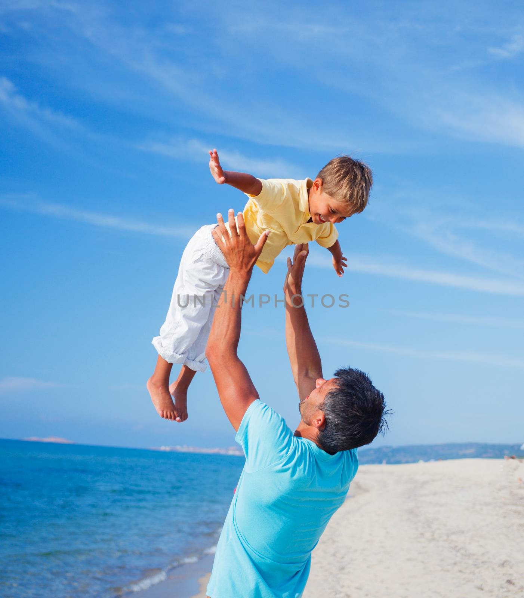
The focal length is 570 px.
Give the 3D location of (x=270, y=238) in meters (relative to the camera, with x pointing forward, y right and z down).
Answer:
(3.71, 0.05, -0.40)

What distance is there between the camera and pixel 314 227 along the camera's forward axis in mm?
3865

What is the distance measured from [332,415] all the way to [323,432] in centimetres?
10

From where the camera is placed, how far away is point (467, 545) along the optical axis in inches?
408

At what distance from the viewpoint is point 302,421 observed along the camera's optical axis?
2.90 metres

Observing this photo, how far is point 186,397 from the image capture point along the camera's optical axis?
445cm

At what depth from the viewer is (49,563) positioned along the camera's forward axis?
37.6 ft

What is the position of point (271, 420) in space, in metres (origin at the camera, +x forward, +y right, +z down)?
(2.56, 0.04, 0.55)

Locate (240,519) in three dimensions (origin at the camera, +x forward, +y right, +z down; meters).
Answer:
(2.69, -0.10, 1.05)

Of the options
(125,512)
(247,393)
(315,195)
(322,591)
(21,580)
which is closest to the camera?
(247,393)

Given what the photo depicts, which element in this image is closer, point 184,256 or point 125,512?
point 184,256

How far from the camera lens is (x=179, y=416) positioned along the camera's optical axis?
4.38 m

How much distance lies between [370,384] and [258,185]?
4.52 ft

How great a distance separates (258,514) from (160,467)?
62498mm

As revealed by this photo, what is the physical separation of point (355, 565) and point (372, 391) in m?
7.96

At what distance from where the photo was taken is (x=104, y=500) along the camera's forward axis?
2456cm

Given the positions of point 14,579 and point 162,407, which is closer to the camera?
point 162,407

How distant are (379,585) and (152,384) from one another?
234 inches

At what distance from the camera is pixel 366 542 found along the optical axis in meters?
11.3

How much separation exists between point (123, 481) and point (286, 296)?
35235 mm

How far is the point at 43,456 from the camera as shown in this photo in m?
61.3

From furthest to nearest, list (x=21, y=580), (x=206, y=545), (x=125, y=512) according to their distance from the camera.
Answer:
(x=125, y=512)
(x=206, y=545)
(x=21, y=580)

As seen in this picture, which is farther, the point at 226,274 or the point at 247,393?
the point at 226,274
